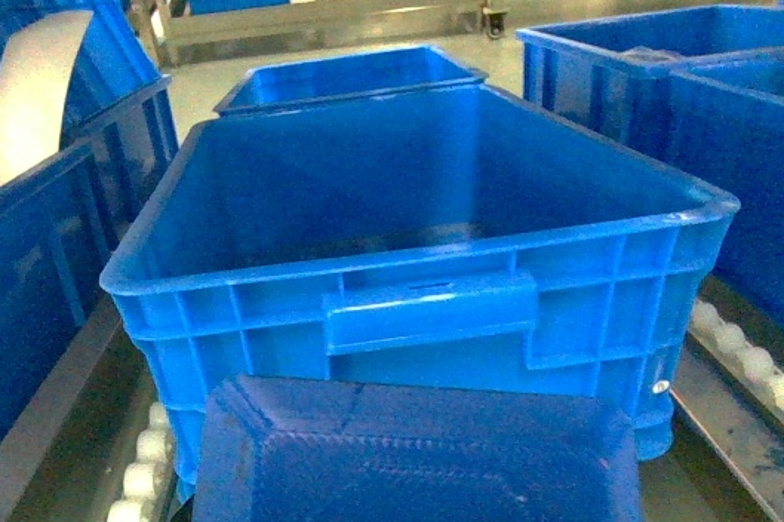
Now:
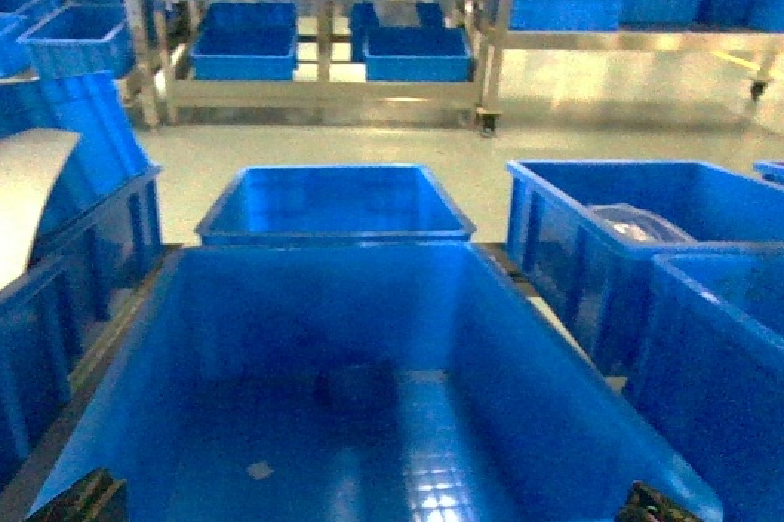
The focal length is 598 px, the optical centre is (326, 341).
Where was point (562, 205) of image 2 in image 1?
[575, 51]
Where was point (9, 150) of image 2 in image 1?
[27, 37]
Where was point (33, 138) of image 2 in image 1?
[47, 24]
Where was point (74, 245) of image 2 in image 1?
[100, 135]
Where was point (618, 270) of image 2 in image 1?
[637, 94]
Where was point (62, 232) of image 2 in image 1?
[87, 123]
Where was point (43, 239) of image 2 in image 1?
[70, 130]
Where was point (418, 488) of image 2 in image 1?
hidden
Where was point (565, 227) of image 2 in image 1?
[580, 75]
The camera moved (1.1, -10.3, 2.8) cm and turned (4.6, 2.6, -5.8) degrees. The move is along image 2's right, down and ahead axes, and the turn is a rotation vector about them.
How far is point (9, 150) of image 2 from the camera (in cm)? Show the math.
Same point in image 1: (27, 37)
Lens distortion: small
Without the rotation = (27, 37) rotated by (-4.6, -2.6, 5.8) degrees = (34, 60)
Parallax in y = 60 - 150 = -90 px
Pixels from centre = 60 - 341 = -281 px
Depth = (focal length * move down - pixels from centre * move ahead) / parallax = (598 * (-10.3) - (-281) * 2.8) / (-90) = (-6159.4 - (-786.8)) / (-90) = -5372.6 / (-90) = 59.7 cm
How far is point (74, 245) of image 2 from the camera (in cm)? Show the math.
Same point in image 1: (100, 135)
Lens distortion: small
Without the rotation = (100, 135) rotated by (-4.6, -2.6, 5.8) degrees = (94, 162)
Parallax in y = 162 - 245 = -83 px
Pixels from centre = 162 - 341 = -179 px
Depth = (focal length * move down - pixels from centre * move ahead) / parallax = (598 * (-10.3) - (-179) * 2.8) / (-83) = (-6159.4 - (-501.2)) / (-83) = -5658.2 / (-83) = 68.2 cm
